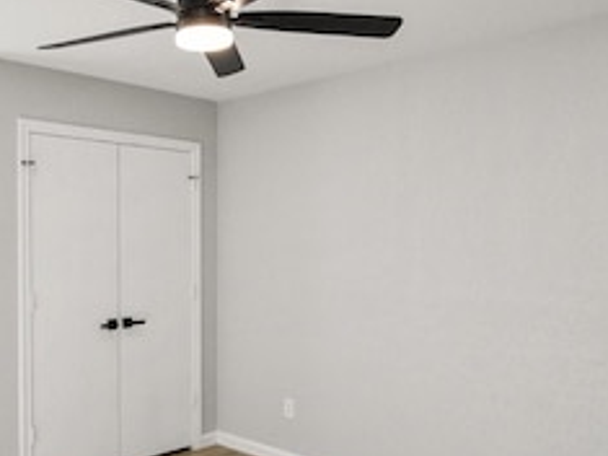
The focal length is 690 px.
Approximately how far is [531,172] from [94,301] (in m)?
2.54

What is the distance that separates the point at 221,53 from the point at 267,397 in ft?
8.97

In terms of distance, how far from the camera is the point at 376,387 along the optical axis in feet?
13.1

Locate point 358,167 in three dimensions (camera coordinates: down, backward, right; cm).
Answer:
(-34, -408, 28)

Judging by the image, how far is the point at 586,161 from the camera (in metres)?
3.27

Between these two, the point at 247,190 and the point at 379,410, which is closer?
the point at 379,410

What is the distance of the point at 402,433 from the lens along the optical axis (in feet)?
12.7

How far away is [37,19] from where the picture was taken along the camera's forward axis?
2.97 meters

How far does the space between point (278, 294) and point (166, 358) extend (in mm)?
867

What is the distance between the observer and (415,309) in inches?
151

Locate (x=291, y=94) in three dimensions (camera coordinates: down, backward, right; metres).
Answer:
(-0.84, -4.43, -0.12)

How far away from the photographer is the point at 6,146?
3631 millimetres

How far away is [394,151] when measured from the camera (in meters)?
3.92

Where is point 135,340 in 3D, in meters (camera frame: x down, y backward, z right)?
(0.73, -4.32, -1.11)

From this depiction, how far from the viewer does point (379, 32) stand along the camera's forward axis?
7.46 feet

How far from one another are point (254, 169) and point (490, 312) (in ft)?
6.05

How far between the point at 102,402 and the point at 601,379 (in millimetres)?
2735

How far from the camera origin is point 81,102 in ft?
13.1

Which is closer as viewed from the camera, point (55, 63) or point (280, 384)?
point (55, 63)

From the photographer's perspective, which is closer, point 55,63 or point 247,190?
point 55,63

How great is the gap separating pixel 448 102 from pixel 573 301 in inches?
45.7
